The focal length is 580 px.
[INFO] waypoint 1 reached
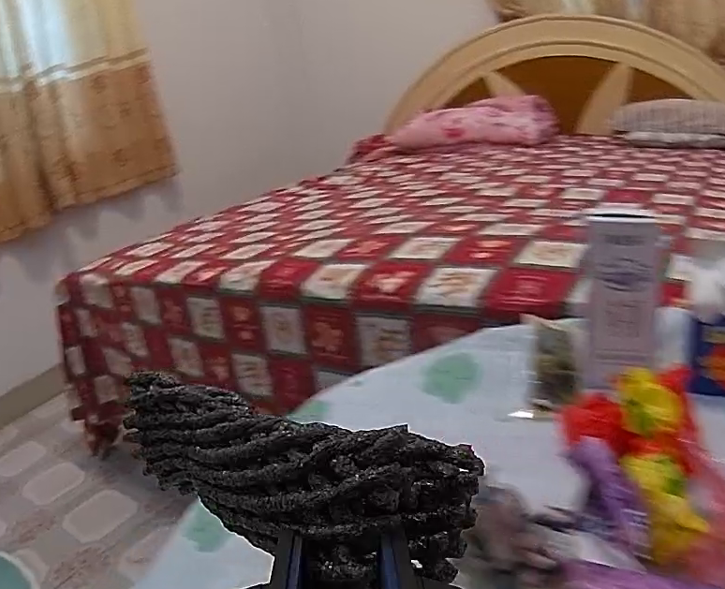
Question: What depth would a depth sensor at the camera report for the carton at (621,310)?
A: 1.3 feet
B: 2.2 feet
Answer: A

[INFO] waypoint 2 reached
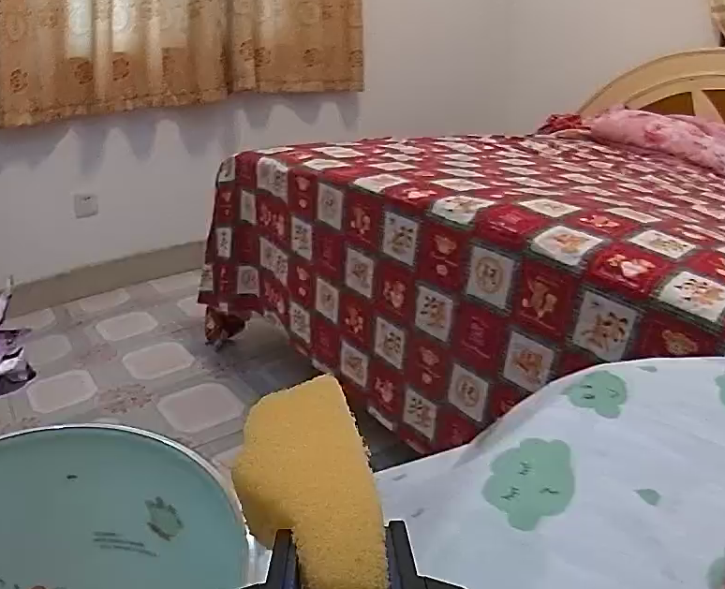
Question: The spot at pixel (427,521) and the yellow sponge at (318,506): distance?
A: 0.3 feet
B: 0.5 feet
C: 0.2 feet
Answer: B

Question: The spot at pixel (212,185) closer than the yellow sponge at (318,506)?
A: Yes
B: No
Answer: B

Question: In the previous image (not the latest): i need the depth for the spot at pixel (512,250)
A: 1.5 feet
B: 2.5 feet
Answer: B

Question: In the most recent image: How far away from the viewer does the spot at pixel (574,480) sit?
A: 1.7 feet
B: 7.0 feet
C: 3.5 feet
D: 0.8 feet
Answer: D

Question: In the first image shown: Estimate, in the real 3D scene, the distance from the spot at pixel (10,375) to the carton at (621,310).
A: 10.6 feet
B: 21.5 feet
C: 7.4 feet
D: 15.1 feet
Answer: C

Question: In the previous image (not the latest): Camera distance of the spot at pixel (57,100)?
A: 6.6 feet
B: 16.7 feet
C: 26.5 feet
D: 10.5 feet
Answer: A

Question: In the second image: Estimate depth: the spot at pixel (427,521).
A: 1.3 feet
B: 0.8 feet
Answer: B

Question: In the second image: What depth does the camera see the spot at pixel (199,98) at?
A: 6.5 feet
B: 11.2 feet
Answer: A

